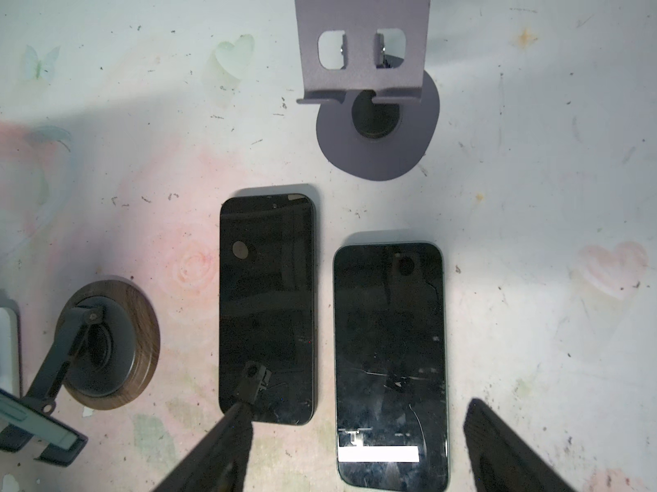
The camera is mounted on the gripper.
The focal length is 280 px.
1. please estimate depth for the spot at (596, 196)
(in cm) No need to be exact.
16 centimeters
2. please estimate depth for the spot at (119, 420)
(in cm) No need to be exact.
23 centimeters
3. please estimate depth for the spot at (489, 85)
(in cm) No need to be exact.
18 centimeters
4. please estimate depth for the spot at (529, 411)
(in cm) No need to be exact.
16 centimeters
